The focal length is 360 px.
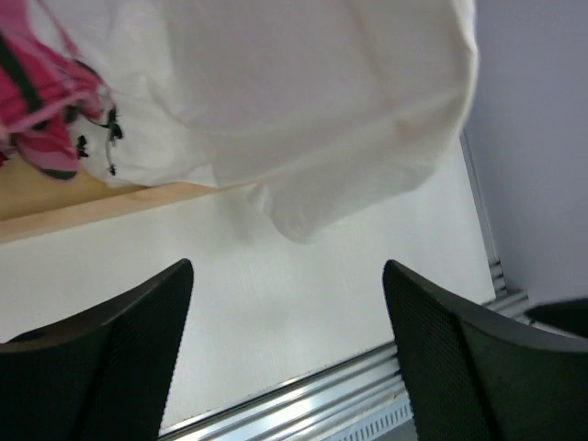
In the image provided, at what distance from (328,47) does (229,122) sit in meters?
0.16

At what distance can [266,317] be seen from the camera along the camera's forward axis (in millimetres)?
547

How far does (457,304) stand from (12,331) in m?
0.49

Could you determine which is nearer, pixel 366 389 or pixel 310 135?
pixel 310 135

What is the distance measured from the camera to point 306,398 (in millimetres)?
555

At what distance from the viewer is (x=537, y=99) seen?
2.409 ft

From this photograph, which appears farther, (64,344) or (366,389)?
(366,389)

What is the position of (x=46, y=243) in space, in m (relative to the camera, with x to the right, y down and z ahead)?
(-0.302, 0.026, 0.434)

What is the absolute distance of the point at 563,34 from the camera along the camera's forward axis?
67.4cm

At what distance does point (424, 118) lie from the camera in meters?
0.23

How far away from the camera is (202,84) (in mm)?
402

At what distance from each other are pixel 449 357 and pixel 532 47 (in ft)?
2.83

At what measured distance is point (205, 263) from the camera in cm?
51.7

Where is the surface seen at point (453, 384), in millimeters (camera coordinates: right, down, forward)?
(40, 41, 90)

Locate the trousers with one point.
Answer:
(46, 119)

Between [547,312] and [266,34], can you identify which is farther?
[266,34]

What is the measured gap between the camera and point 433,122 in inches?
8.76

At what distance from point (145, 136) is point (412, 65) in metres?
0.36
